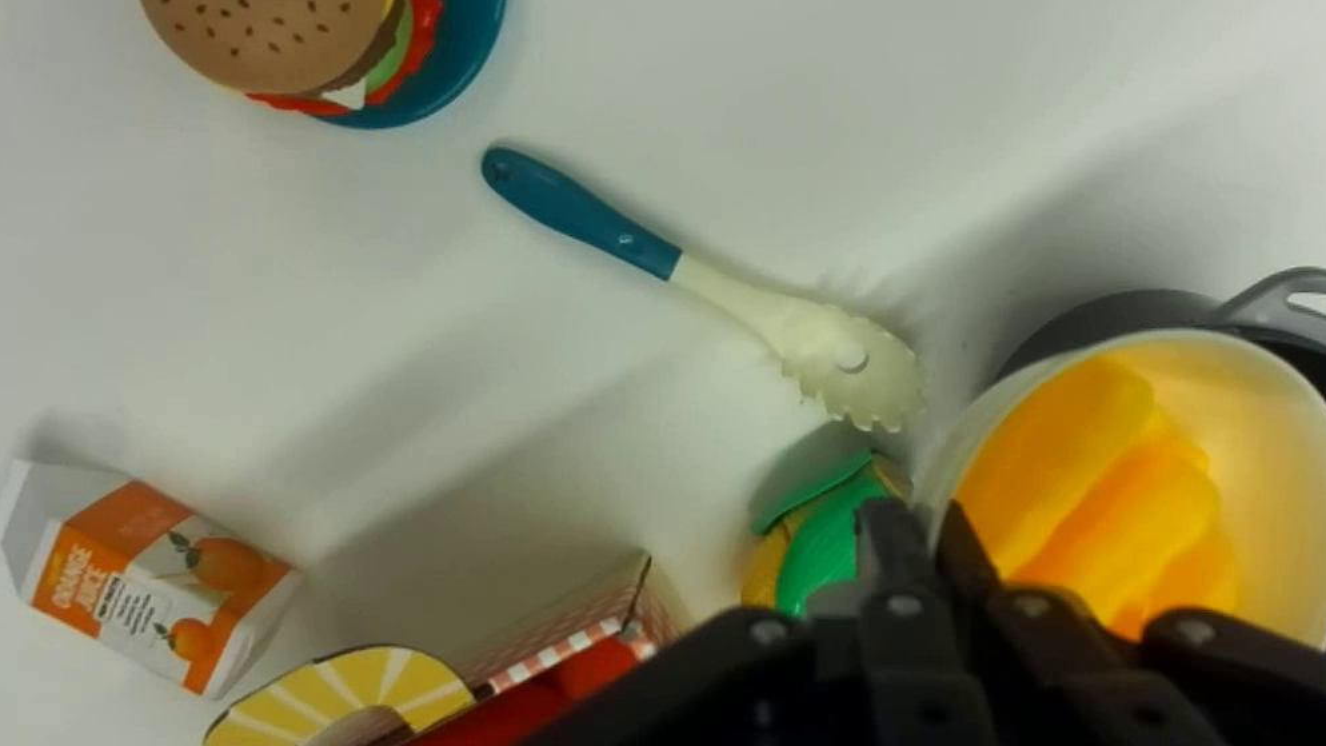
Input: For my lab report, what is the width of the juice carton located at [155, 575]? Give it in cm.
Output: 5.6 centimeters
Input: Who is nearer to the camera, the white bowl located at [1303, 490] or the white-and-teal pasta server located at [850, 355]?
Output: The white bowl
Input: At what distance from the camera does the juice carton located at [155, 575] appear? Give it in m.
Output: 0.342 meters
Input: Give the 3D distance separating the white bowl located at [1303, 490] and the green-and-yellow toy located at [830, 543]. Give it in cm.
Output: 16.7 centimeters
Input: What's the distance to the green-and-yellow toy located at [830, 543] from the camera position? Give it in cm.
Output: 33.5 centimeters
